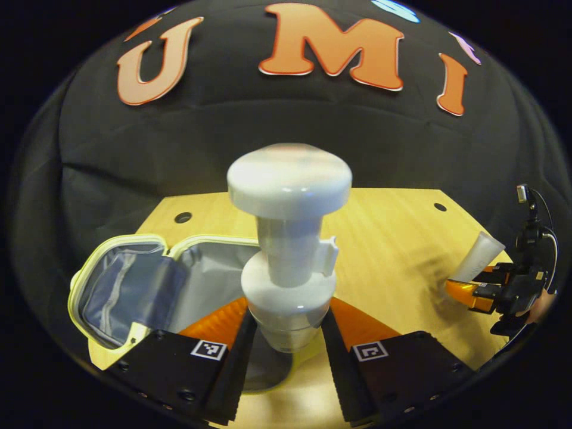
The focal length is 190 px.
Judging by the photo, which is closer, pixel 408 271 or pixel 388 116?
pixel 408 271

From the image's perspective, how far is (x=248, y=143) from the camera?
19.70 inches

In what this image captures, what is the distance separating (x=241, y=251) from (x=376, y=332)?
0.275m

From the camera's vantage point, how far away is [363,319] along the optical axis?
94 millimetres

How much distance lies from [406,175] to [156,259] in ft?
2.593

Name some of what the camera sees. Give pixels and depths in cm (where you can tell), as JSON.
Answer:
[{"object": "open yellow suitcase", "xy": [112, 286]}, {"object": "pump bottle", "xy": [288, 250], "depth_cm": 7.2}]

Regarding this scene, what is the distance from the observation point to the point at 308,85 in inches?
14.48

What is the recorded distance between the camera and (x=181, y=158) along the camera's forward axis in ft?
1.633

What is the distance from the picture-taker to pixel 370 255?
0.360 meters

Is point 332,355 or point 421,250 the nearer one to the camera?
point 332,355

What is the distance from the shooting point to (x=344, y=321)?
9.5 cm

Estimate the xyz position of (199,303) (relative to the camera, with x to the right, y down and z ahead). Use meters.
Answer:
(-0.148, 0.170, 0.266)

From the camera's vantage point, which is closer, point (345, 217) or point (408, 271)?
point (408, 271)

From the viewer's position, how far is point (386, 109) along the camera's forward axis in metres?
0.412

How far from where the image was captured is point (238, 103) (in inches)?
15.88

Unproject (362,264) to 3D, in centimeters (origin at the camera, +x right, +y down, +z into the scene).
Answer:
(15.0, 11.1, 34.1)

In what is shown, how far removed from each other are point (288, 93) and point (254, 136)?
0.546 ft

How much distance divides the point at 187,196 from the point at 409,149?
0.775 m
